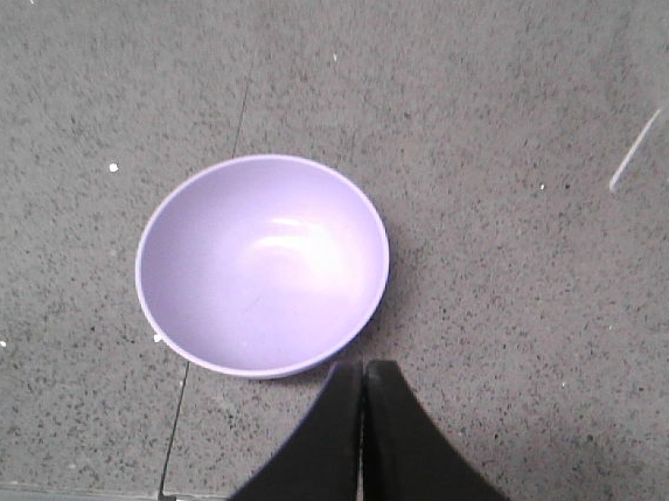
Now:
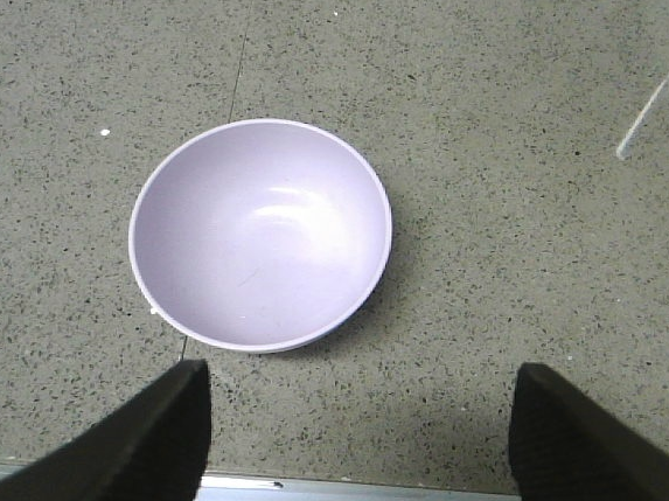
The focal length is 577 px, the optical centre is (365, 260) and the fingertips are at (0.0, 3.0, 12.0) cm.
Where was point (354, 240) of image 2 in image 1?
[352, 270]
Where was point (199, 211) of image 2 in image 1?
[202, 242]
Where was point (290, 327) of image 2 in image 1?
[289, 353]
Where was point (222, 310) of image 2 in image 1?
[224, 336]
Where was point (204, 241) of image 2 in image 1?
[208, 270]
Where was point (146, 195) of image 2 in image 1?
[152, 227]
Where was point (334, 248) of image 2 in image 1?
[333, 277]
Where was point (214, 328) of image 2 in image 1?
[216, 355]
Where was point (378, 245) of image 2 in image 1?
[376, 274]
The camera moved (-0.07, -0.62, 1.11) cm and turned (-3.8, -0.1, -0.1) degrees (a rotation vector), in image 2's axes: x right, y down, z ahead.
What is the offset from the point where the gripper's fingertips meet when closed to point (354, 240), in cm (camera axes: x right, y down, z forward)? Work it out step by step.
Match in image 1: (352, 270)
Lens distortion: small
Without the rotation = (352, 270) rotated by (3.8, 0.1, 0.1) degrees = (353, 232)
Shift in y = 232 - 240 = -8 px, too small to triangulate
Depth by eye ≈ 32.8 cm
Right of the camera = (x - centre x) · depth / focal length = (354 - 365) · 32.8 / 577 = -0.6 cm
Down from the camera = (y - centre y) · depth / focal length = (240 - 260) · 32.8 / 577 = -1.1 cm
From the fingertips = (right, down, depth) - fingertips = (-0.6, -1.1, 32.8) - (0.0, 3.0, 12.0) = (-0.6, -4.1, 20.8) cm
Would the fingertips close on that exact spot? no
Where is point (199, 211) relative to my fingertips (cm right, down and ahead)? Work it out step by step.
Match in image 1: (202, 242)
Lens distortion: small
Without the rotation = (202, 242) rotated by (3.8, 0.1, 0.1) degrees = (202, 203)
Shift in y = 203 - 211 = -8 px, too small to triangulate
Depth by eye ≈ 33.6 cm
Right of the camera = (x - centre x) · depth / focal length = (199 - 365) · 33.6 / 577 = -9.7 cm
Down from the camera = (y - centre y) · depth / focal length = (211 - 260) · 33.6 / 577 = -2.9 cm
From the fingertips = (right, down, depth) - fingertips = (-9.7, -2.9, 33.6) - (0.0, 3.0, 12.0) = (-9.7, -5.9, 21.6) cm
Would the fingertips close on that exact spot? no
